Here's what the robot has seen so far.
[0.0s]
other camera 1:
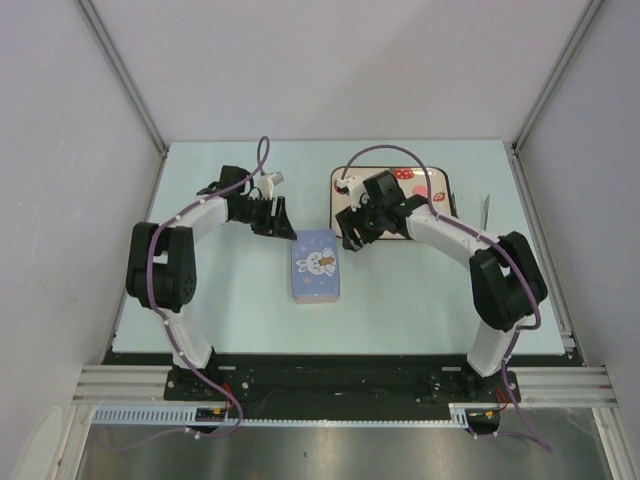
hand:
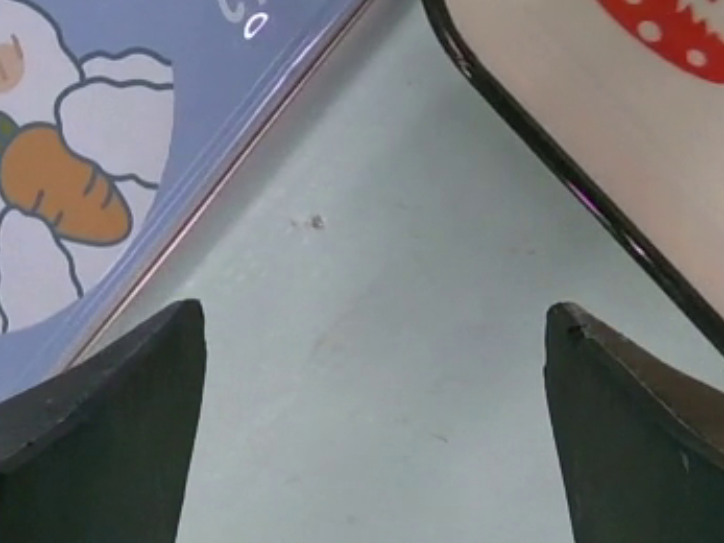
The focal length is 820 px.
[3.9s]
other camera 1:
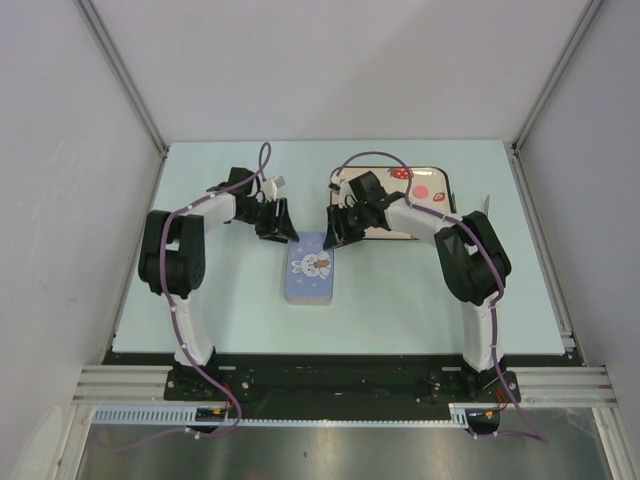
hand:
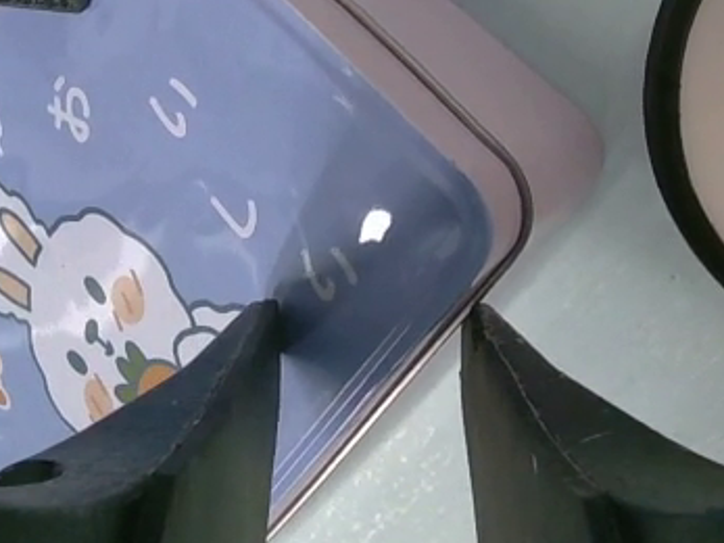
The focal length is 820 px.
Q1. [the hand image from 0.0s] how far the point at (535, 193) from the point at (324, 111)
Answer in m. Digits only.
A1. 0.064

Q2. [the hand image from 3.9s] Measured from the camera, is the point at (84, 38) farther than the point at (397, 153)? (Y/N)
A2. Y

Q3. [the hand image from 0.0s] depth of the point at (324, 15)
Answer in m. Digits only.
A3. 0.177

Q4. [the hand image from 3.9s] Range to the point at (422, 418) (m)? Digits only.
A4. 0.207

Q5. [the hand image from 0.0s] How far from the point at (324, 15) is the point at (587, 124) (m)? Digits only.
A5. 0.082

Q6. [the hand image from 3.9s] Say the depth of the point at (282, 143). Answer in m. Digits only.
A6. 0.136

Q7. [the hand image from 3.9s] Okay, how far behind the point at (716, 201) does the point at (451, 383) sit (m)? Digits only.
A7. 0.062

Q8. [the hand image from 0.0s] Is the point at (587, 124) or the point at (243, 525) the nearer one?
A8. point at (587, 124)

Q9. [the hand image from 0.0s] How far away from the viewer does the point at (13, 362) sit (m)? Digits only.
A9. 0.203

